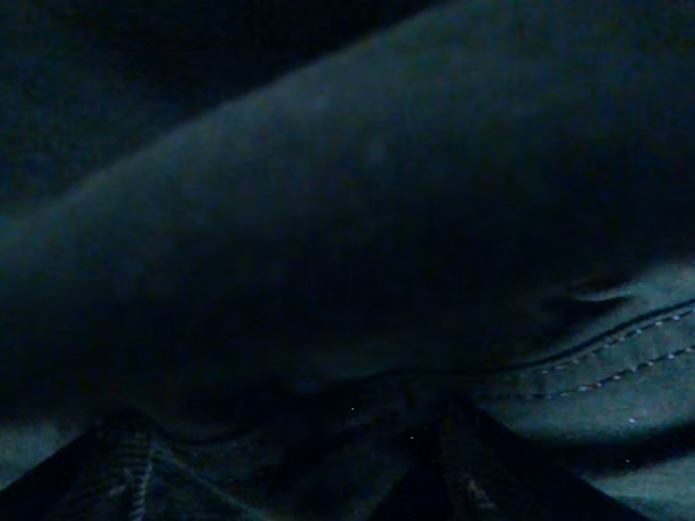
L/R of the navy garment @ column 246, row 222 w.r.t. gripper:
Left.
approach-axis distance from the fingertips to the navy garment:
3.4 cm.
